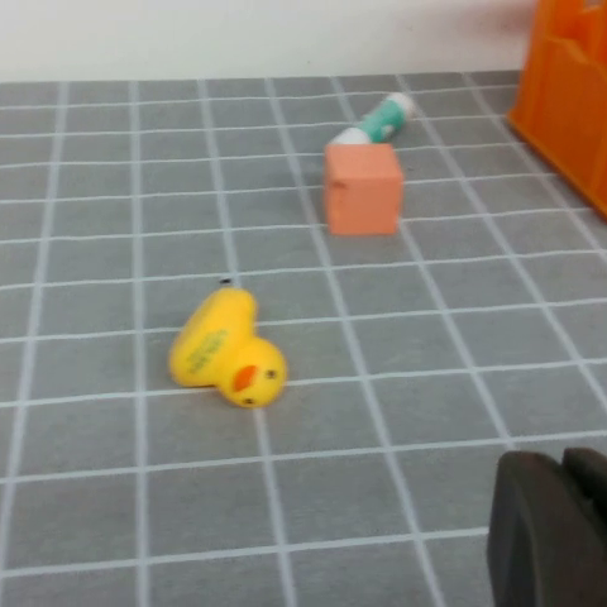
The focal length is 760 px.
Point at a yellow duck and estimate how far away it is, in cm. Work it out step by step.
Position in the image: (218, 350)
Edge pixels: (185, 327), (286, 364)
Size in pixels = sqrt((286 - 185)^2 + (364 - 327)^2) = 108 px
Actual size: about 4.6 cm
Depth = focal length * actual size / size in pixels = 760 * 4.6 / 108 = 32.4 cm
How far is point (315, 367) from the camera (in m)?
0.352
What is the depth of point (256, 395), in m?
0.316
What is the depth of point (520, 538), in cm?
9.7
